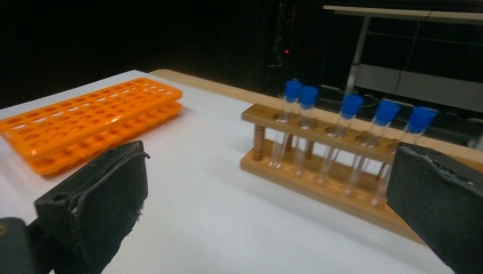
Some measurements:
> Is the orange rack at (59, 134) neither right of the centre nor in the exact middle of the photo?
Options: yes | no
yes
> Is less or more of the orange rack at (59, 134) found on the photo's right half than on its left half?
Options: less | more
less
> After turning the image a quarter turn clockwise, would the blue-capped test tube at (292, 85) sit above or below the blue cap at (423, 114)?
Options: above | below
above
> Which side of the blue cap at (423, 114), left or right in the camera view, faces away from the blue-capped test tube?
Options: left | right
right
